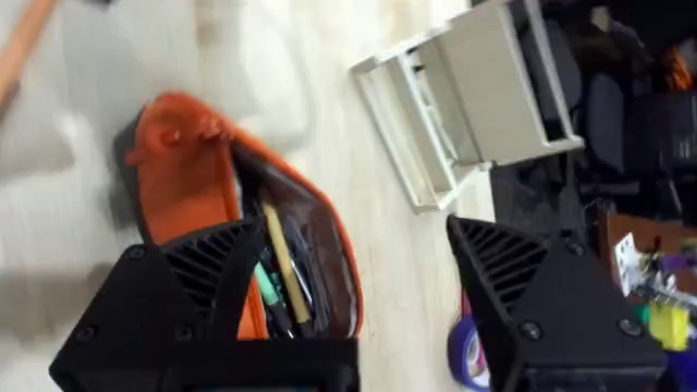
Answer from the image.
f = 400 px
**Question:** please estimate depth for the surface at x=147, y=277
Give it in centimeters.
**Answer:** 14 cm.

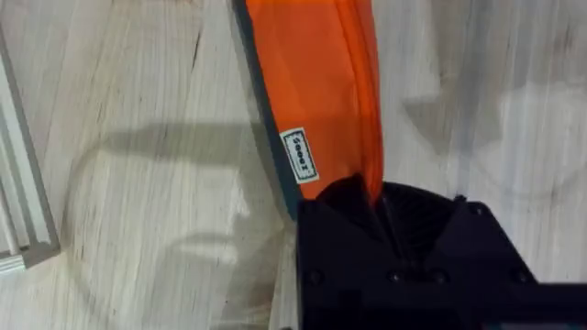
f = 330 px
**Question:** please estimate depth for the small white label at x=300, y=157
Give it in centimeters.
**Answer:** 21 cm.

